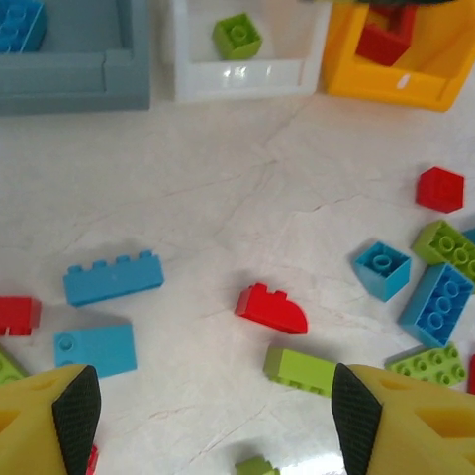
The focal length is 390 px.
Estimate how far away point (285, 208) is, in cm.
32.8
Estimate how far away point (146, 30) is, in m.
0.25
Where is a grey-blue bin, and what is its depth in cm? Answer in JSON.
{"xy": [20, 68], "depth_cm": 24.8}
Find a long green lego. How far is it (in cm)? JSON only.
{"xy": [300, 368], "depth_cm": 26.6}
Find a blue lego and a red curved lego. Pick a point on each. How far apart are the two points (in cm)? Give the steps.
Blue lego: pixel (9, 25), depth ~ 28.9 cm
Red curved lego: pixel (270, 308), depth ~ 27.3 cm
Difference across the image ~ 28.5 cm
Depth difference = 28.9 - 27.3 = 1.6 cm
Straight-line distance = sqrt(difference across the image**2 + depth difference**2) = sqrt(28.5**2 + 1.6**2) = 28.5 cm
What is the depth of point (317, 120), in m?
0.36
